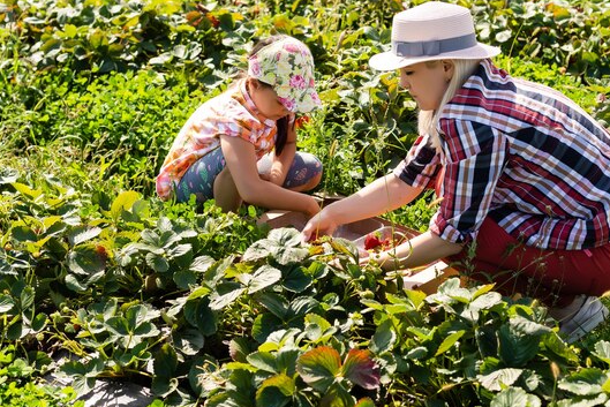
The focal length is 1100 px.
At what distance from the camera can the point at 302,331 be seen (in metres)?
3.24

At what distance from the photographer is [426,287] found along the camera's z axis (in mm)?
3708

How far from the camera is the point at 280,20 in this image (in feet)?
18.1

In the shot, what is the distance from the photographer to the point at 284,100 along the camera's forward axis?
420 cm

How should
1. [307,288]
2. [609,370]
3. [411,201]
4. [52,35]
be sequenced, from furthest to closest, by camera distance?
[52,35], [411,201], [307,288], [609,370]

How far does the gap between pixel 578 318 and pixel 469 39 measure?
3.25 ft

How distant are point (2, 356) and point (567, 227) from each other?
1.83 meters

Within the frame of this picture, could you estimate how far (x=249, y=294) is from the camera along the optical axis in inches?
135

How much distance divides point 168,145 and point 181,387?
5.81ft

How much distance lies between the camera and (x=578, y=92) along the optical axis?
5.06m

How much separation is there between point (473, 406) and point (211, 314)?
83 cm

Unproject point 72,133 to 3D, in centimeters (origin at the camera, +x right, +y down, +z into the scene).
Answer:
(-104, -31, 491)

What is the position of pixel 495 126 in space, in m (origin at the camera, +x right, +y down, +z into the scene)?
(0.59, -0.24, 3.43)

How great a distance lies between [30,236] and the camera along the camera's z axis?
3.60m

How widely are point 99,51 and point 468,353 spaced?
3036 millimetres

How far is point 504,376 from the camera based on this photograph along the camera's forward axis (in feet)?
9.54

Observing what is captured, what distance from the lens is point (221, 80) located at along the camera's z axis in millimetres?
5300

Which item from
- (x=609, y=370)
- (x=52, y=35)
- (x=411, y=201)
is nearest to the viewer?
(x=609, y=370)

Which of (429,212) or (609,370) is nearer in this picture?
(609,370)

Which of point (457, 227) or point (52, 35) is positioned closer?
point (457, 227)

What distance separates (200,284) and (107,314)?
341mm

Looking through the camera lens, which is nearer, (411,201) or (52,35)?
(411,201)

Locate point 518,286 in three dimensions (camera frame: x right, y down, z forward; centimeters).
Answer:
(72, 28, 370)
